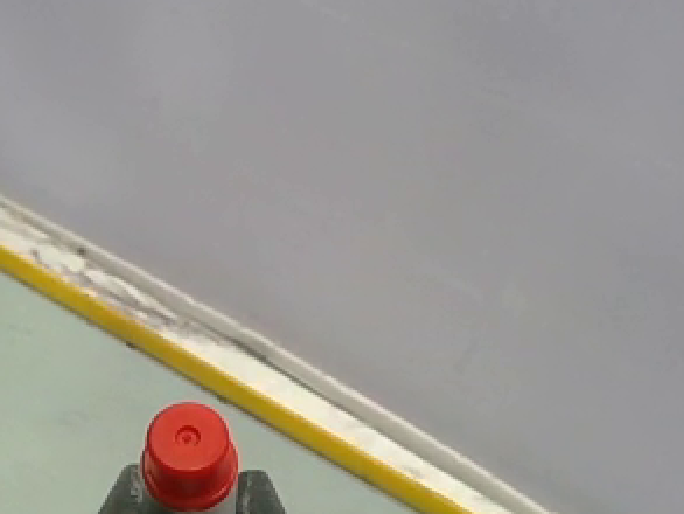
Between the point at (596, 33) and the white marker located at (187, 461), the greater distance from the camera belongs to the point at (596, 33).
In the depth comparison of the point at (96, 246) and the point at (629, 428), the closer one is the point at (629, 428).
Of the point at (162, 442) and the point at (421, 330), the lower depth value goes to the point at (162, 442).
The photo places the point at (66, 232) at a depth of 754 millimeters.
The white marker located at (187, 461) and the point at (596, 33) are 547 millimeters apart.
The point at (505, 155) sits 623 millimeters from the camera.
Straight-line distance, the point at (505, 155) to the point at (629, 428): 198 millimeters.
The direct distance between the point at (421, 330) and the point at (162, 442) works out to 574 millimeters.
